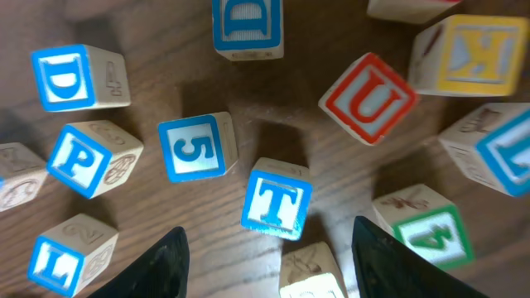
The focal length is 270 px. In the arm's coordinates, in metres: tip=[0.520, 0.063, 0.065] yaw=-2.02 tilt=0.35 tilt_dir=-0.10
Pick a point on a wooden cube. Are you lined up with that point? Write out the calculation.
Wooden cube: pixel (96, 153)
Spot straight below the gripper: (271, 213)
Gap right in the image ≈ -0.088 m
Gap up in the image ≈ 0.028 m
Image right, in the arm's axes = (cos(yaw), sin(yaw)) = (cos(-2.02), sin(-2.02)) = (-0.434, -0.901)
Image up, in the arm's axes = (-sin(yaw), cos(yaw)) = (0.901, -0.434)
Move = gap right × image right + gap up × image up = -0.088 × (-0.434, -0.901) + 0.028 × (0.901, -0.434) = (0.063, 0.067) m
Goal = tip + move = (0.520, 0.063) + (0.063, 0.067) = (0.583, 0.130) m
Length of the move = √(0.063² + 0.067²) = 0.092 m
Lined up (within 0.02 m)? 0.092 ≥ 0.02, so no
